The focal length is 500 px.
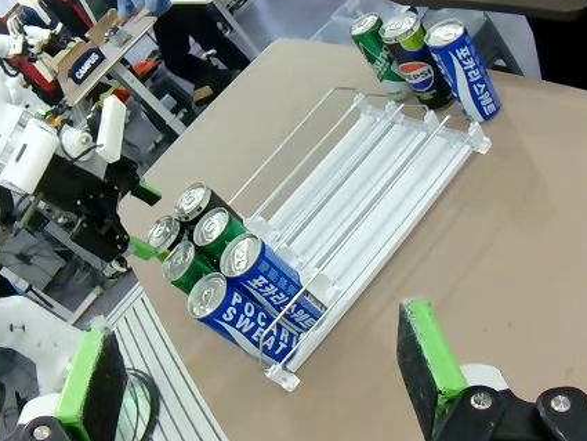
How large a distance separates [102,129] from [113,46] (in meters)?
2.12

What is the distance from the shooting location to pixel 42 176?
0.49 meters

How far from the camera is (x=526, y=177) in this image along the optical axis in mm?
531

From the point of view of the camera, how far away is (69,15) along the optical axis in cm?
361.0

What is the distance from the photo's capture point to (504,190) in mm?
540

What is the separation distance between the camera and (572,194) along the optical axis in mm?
481

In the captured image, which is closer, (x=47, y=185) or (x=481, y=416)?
(x=481, y=416)

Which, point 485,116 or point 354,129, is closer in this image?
point 485,116

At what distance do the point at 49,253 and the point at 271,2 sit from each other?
263.4 cm

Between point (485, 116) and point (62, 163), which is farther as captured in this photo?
point (485, 116)

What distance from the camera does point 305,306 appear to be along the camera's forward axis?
1.801 ft

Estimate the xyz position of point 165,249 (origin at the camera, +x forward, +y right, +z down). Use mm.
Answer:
(596, -156, 36)

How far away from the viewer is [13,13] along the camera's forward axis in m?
3.42

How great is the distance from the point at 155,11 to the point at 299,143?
1.79 metres

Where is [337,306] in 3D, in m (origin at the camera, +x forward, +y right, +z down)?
(0.573, 0.051, 0.099)

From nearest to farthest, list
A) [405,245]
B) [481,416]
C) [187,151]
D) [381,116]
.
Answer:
[481,416], [405,245], [381,116], [187,151]

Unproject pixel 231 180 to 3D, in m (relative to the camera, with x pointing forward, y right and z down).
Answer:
(0.890, -0.111, -0.071)

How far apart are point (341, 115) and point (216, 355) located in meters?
0.43

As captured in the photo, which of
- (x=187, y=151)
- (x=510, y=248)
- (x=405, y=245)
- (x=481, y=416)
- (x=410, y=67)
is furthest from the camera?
(x=187, y=151)

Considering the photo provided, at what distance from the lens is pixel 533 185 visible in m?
0.52

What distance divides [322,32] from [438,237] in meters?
2.29

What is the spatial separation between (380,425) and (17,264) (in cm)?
334.2

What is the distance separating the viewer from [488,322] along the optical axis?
18.16 inches
